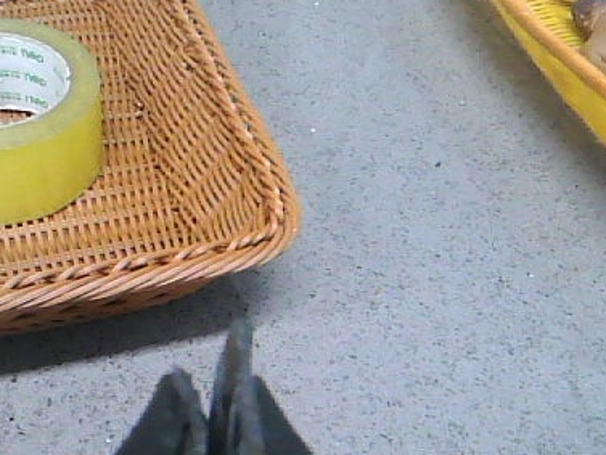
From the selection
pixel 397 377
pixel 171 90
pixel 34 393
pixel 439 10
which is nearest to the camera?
pixel 34 393

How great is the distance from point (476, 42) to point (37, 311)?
0.404 meters

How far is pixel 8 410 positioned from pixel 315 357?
0.140 m

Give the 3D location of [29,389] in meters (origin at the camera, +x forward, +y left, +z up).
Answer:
(0.332, 0.119, -0.071)

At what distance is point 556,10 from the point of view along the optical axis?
61.9 centimetres

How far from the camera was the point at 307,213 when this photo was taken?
0.440 metres

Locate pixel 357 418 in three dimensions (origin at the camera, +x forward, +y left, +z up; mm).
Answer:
(350, -24, -84)

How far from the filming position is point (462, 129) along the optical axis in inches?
20.34

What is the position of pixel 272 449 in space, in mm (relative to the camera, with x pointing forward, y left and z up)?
(91, 4, -26)

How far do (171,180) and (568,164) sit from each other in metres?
0.246

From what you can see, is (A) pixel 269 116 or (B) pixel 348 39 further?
(B) pixel 348 39

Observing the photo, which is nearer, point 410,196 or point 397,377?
point 397,377

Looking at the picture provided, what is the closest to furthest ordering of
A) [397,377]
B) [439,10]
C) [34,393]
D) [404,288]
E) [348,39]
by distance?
[34,393]
[397,377]
[404,288]
[348,39]
[439,10]

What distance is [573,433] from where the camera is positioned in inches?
14.31

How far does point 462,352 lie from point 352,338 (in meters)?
0.052

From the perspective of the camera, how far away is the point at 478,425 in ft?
1.174

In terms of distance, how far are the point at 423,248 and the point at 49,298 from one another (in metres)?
0.217

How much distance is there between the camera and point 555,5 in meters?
0.624

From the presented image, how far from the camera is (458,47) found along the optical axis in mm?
586

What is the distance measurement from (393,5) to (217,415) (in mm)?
550

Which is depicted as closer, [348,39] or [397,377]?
[397,377]

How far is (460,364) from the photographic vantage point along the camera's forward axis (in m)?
0.381

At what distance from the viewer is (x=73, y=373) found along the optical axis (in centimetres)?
34.2
